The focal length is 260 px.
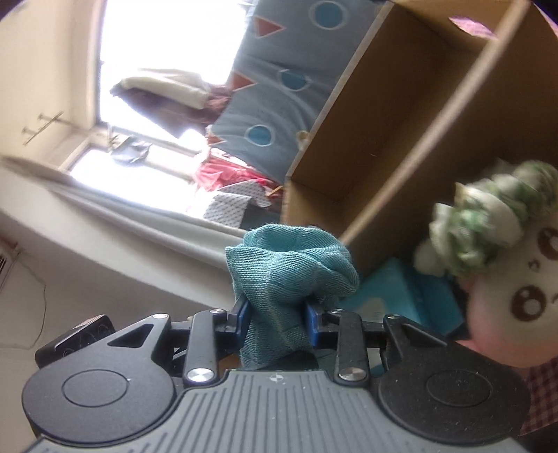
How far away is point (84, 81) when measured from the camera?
138.8 centimetres

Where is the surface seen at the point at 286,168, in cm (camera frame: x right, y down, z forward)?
(4.6, -54.1, 201.5)

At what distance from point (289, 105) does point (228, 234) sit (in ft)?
3.262

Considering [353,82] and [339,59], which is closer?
[353,82]

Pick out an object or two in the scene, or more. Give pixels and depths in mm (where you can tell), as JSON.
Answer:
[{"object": "green-and-white scrunchie", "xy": [488, 227], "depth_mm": 89}, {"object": "box", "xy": [401, 146], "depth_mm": 322}, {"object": "pink plush toy", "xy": [516, 303]}]

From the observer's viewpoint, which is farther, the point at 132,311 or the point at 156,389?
the point at 132,311

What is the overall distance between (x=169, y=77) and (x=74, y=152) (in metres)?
1.310

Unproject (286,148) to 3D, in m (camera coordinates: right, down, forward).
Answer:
(0.046, -0.662, 1.885)

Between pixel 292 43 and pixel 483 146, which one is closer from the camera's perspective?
pixel 483 146

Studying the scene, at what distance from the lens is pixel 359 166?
404 mm

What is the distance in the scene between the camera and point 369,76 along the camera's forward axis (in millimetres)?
298

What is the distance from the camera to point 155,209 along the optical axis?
3.994 feet

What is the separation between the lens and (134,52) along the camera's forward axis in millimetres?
1465

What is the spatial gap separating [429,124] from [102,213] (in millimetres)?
1386

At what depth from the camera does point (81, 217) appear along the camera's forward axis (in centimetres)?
107.4

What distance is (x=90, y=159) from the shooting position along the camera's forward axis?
5.899 feet

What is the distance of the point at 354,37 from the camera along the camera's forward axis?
1.168 m

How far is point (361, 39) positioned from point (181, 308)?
1.840 metres
